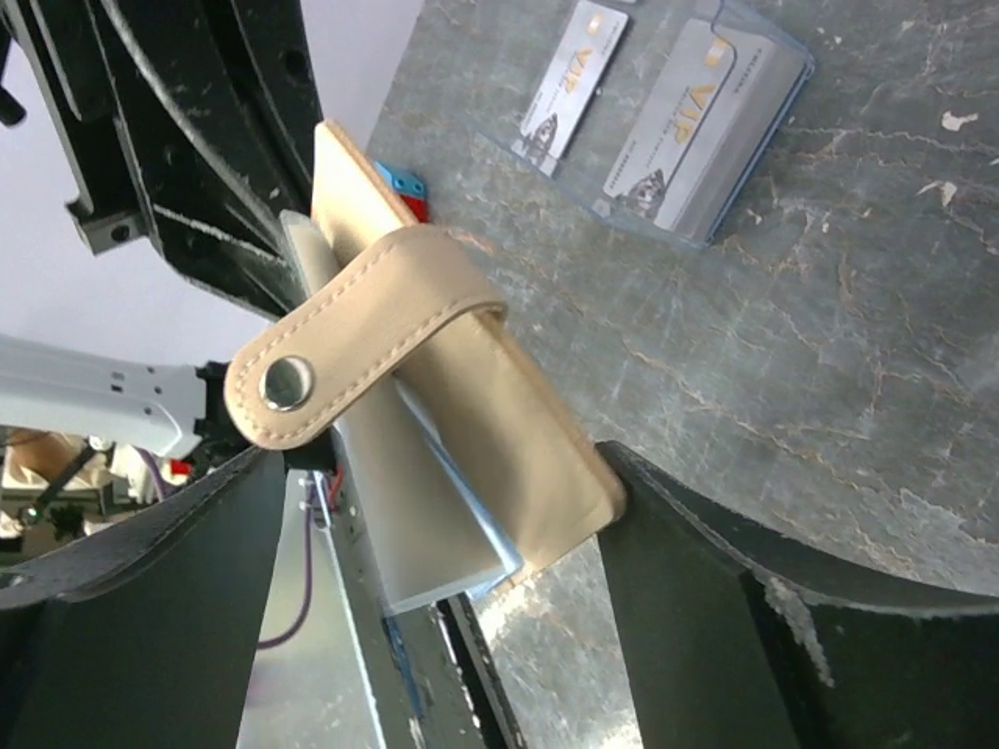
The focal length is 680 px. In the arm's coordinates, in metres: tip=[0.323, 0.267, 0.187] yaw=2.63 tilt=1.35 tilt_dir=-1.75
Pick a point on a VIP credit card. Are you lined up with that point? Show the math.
VIP credit card: at (734, 74)
Going straight down, the gripper lands at: (848, 500)
Gap right in the picture ≈ -0.004 m
Gap up in the picture ≈ 0.177 m
Picture right, in the arm's axes = (cos(yaw), sin(yaw)) = (cos(2.63), sin(2.63)) = (-0.872, 0.490)
Picture up, in the arm's axes = (-sin(yaw), cos(yaw)) = (-0.490, -0.872)
Move = gap right · picture right + gap up · picture up = -0.004 · (-0.872, 0.490) + 0.177 · (-0.490, -0.872) = (-0.083, -0.156) m
New position = tip + move = (0.323, 0.267) + (-0.083, -0.156) = (0.240, 0.111) m
Distance to move = √((-0.083)² + (-0.156)²) = 0.177 m
Lined up (within 0.02 m)? 0.177 ≥ 0.02, so no
